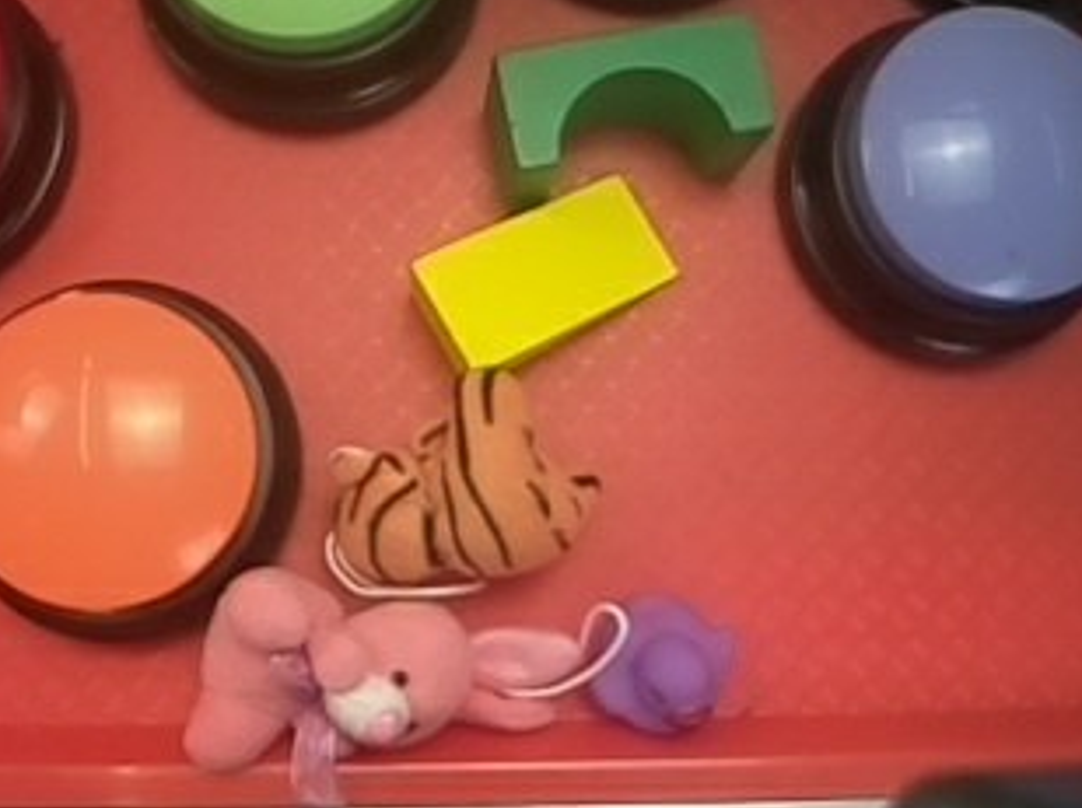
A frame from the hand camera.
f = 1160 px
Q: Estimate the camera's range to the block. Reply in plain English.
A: In camera coordinates, the block has a depth of 27.4 centimeters.
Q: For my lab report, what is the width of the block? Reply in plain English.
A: Edge to edge, the block spans 3.1 centimeters.
